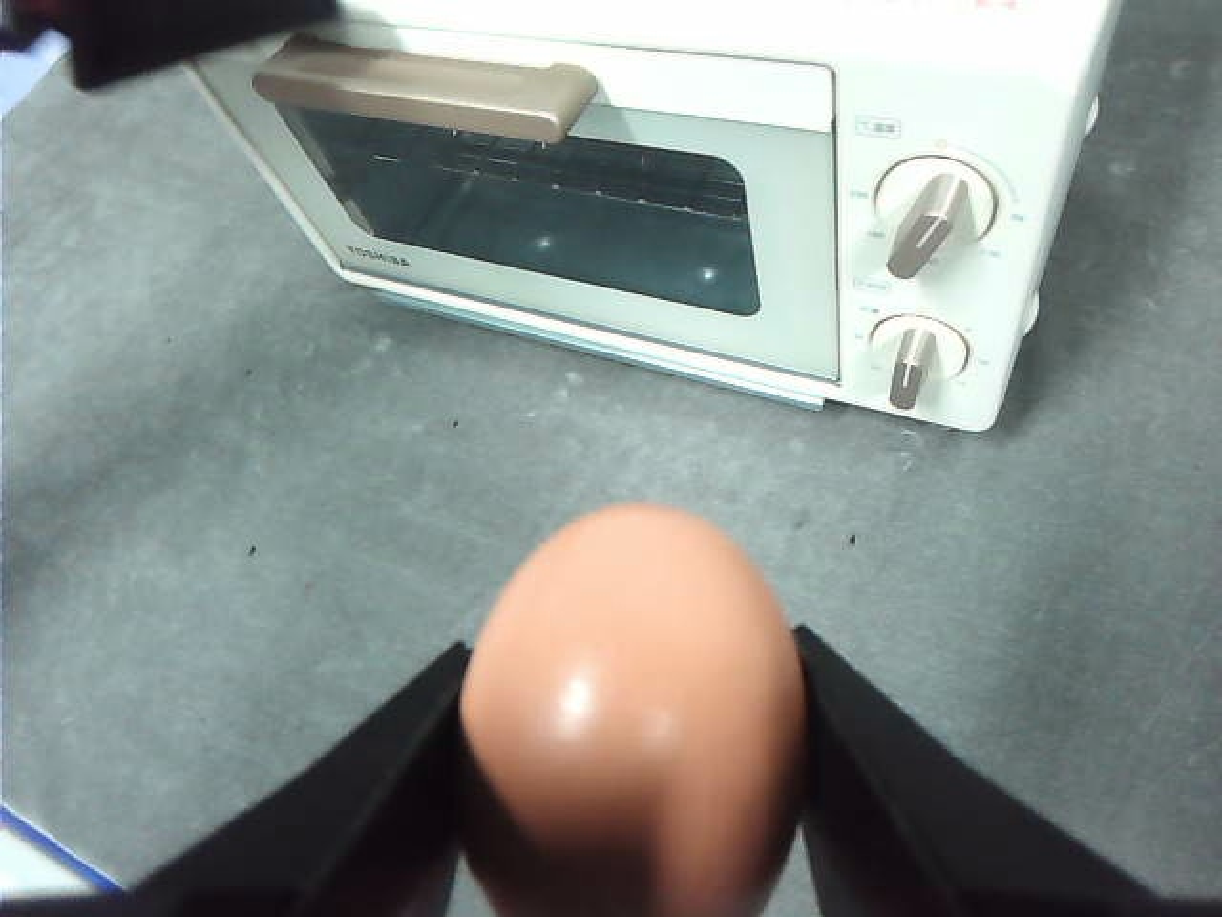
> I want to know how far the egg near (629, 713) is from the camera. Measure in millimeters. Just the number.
87
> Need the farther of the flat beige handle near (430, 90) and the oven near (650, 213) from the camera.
oven
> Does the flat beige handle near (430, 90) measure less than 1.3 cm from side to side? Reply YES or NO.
NO.
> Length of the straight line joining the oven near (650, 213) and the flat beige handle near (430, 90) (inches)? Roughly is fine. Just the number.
8
